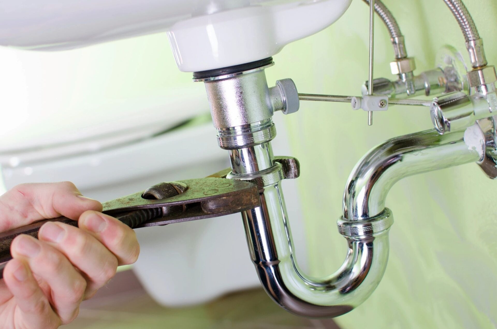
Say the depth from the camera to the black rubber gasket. 0.525 metres
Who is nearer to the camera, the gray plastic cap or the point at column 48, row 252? The point at column 48, row 252
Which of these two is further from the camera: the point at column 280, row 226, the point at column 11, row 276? The point at column 280, row 226
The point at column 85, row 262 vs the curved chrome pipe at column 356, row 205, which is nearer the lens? The point at column 85, row 262
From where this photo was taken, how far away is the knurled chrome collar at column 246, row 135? 0.541 metres
